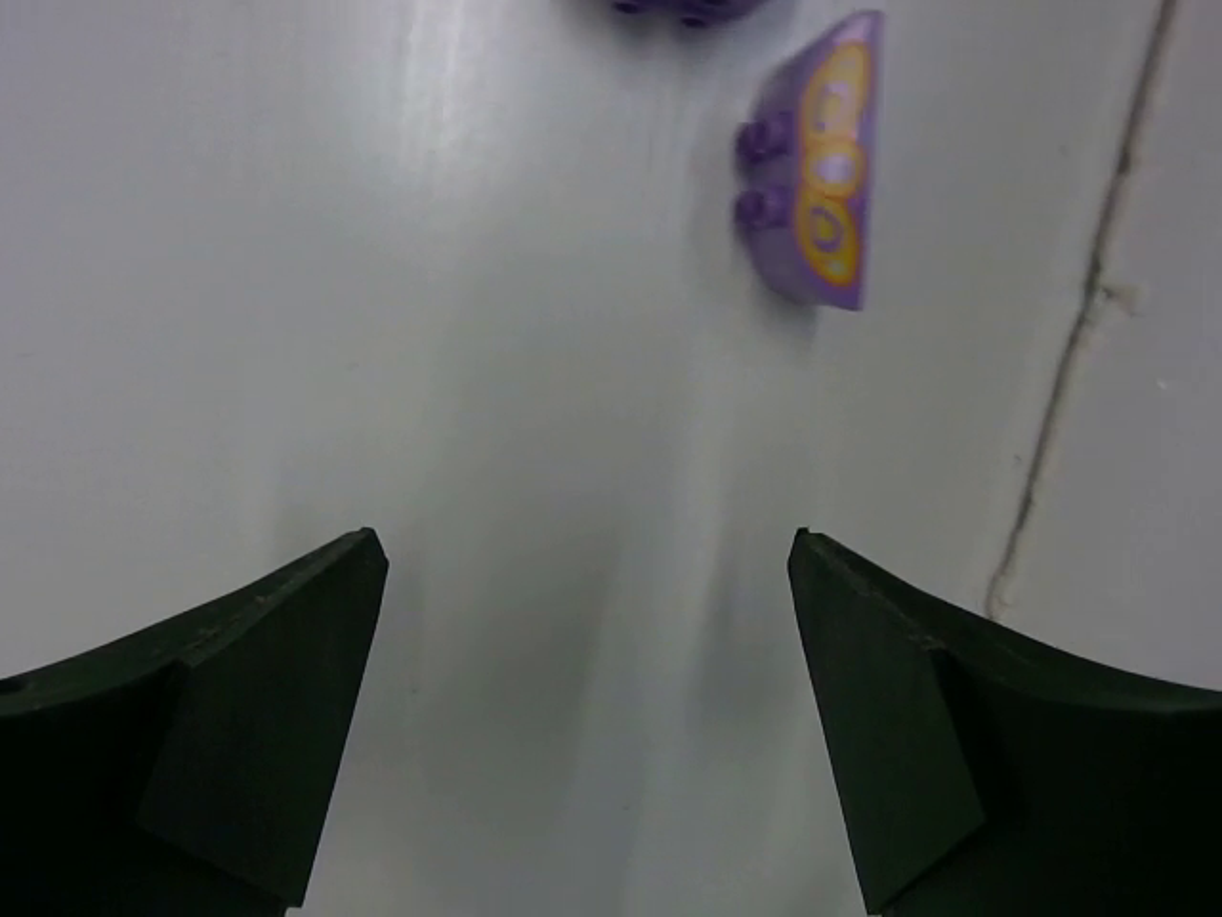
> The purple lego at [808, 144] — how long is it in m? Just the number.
0.057
